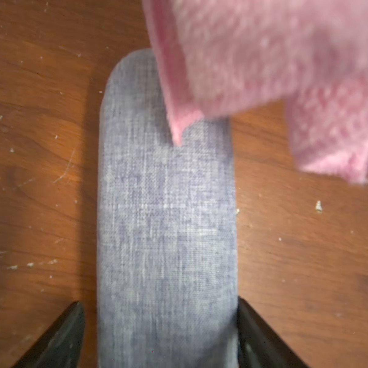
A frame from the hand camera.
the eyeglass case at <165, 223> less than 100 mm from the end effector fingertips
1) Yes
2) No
1

